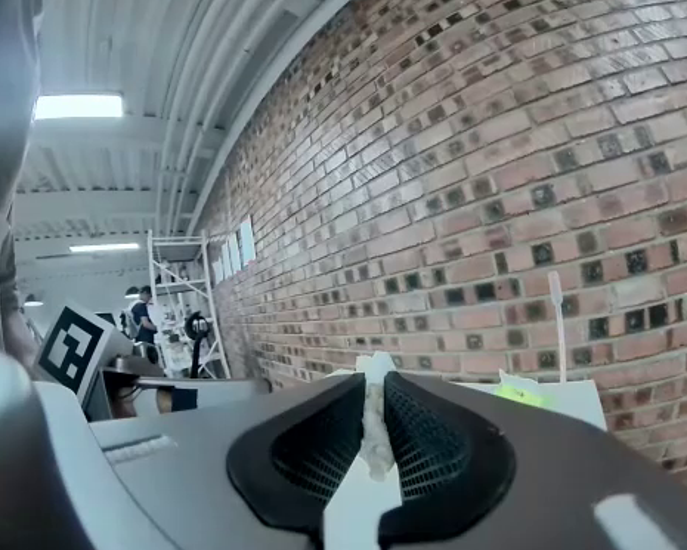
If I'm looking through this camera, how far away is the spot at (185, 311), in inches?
Approximately 100.8 in.

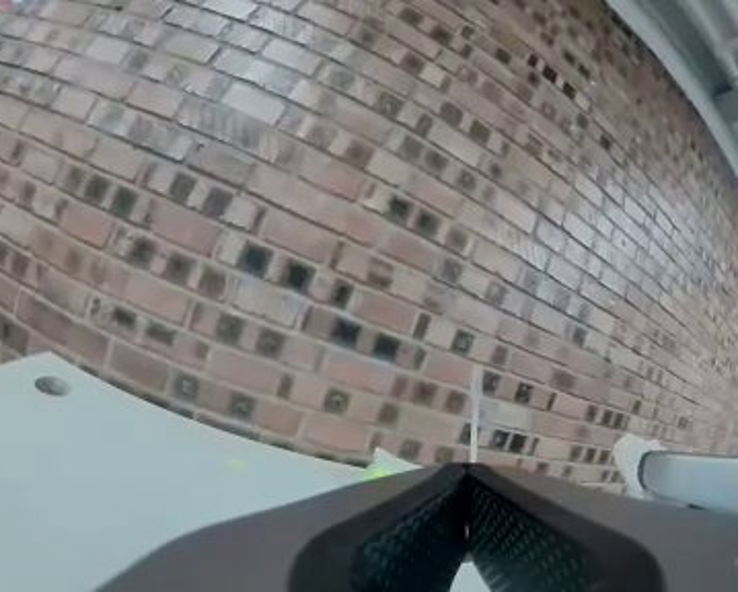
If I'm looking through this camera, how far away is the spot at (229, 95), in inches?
Approximately 20.1 in.

